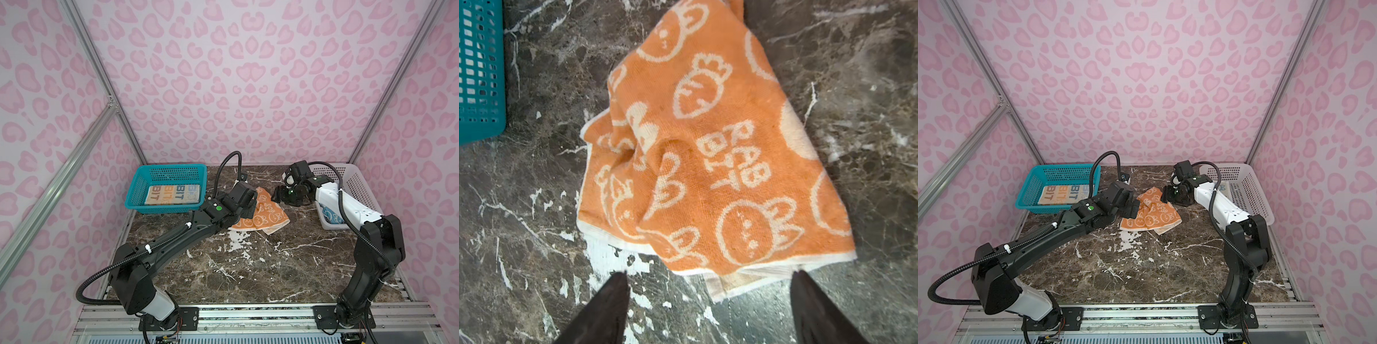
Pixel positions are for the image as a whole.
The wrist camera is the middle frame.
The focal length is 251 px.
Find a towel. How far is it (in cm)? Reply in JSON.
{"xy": [712, 143], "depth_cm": 19.4}
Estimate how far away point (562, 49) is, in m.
0.300
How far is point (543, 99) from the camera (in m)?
0.318
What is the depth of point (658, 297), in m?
0.267
